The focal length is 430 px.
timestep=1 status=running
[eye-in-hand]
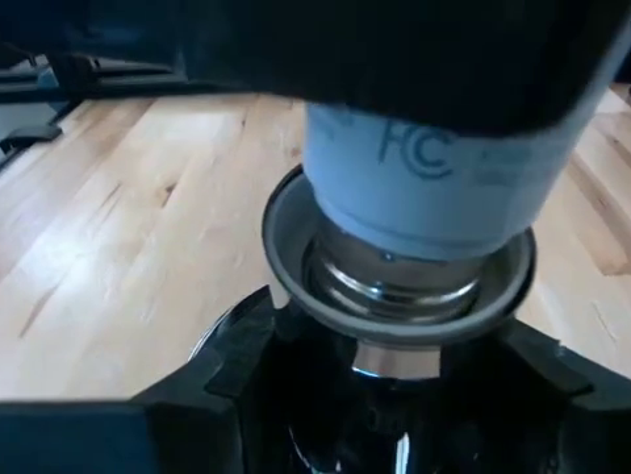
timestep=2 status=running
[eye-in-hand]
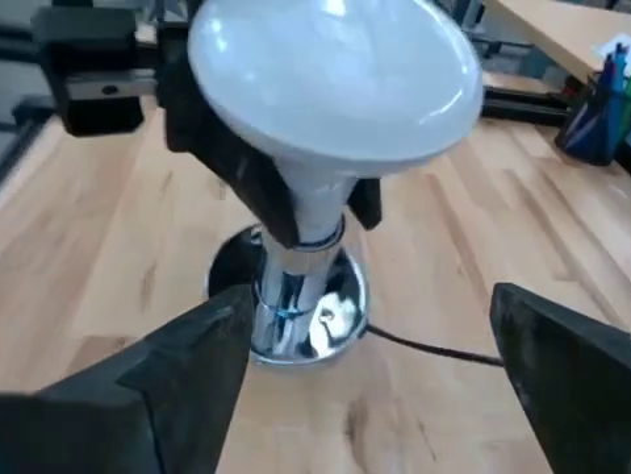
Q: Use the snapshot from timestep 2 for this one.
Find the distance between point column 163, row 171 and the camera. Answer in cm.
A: 41.8 cm
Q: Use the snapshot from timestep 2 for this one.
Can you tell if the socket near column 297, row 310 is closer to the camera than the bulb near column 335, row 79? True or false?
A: false
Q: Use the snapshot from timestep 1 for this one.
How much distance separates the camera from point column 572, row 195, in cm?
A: 33.2 cm
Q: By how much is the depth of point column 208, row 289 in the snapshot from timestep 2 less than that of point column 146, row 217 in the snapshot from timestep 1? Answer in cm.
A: 5.6 cm
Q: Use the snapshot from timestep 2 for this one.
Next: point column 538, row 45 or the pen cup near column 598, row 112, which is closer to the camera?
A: the pen cup near column 598, row 112
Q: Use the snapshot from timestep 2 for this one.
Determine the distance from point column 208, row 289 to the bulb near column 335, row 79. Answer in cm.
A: 21.0 cm
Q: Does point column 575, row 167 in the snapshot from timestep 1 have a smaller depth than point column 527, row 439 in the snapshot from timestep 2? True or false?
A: false
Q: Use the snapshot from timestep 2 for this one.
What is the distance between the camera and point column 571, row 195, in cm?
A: 50.2 cm
